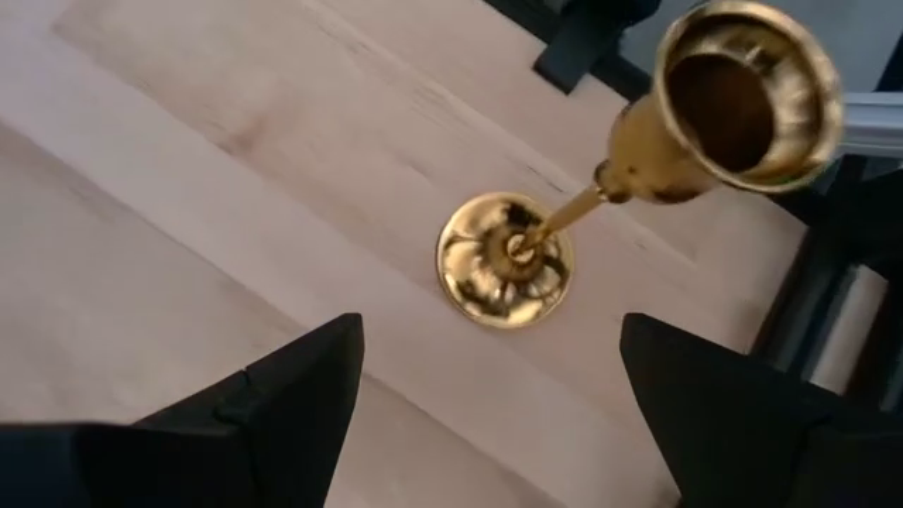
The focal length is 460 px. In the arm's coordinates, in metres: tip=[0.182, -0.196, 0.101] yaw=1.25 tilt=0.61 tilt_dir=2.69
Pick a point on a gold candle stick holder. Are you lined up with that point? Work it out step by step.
Gold candle stick holder: pixel (735, 124)
Spot straight below the gripper: (458, 357)
Gap right in the picture: about 0.040 m
Gap up in the picture: about 0.038 m
Picture right, in the arm's axes = (cos(yaw), sin(yaw)) = (cos(1.25), sin(1.25)) = (0.315, 0.949)
Picture up, in the arm's axes = (-sin(yaw), cos(yaw)) = (-0.949, 0.315)
Move = gap right * picture right + gap up * picture up = 0.040 * (0.315, 0.949) + 0.038 * (-0.949, 0.315) = (-0.023, 0.050) m
New position = tip + move = (0.182, -0.196) + (-0.023, 0.050) = (0.159, -0.146) m
Distance to move = sqrt((-0.023)^2 + 0.050^2) = 0.055 m
Lined up (within 0.02 m)? 0.055 >= 0.02, so no
